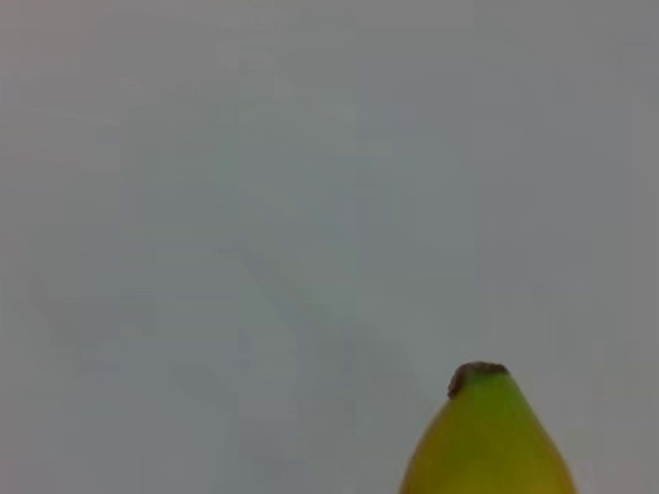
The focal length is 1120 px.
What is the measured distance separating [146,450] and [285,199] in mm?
70

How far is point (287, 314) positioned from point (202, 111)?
0.060 metres

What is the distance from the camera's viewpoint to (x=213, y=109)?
291 millimetres

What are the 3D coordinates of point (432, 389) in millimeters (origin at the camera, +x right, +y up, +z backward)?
(23, -33, -257)

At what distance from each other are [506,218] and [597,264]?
23 millimetres

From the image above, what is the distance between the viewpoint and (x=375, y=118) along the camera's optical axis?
0.932ft

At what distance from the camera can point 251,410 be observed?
261 mm

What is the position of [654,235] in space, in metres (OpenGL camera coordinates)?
(0.072, 0.002, -0.262)

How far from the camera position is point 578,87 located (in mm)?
278

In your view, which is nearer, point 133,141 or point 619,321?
point 619,321

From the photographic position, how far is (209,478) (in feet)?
0.842

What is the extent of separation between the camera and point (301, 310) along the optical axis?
269mm

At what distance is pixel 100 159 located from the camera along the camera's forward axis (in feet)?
0.946

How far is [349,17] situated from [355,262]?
0.067m

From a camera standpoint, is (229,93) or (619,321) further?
(229,93)

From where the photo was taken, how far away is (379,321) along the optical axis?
0.868 ft

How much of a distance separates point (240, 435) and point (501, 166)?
0.089m

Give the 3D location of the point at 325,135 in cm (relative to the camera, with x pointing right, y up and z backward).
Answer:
(-0.1, 2.8, -28.4)

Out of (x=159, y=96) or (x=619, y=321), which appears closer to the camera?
(x=619, y=321)

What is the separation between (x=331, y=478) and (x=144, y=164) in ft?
0.309

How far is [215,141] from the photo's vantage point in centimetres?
28.8
